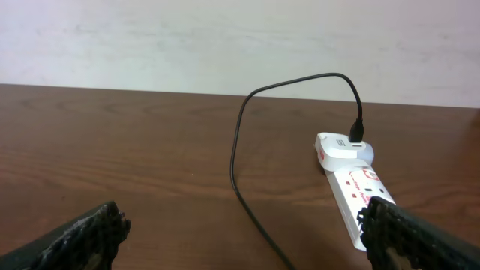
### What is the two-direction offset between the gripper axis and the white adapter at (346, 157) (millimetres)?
right by 143, down by 93

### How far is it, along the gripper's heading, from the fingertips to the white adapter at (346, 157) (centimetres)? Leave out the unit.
21.0

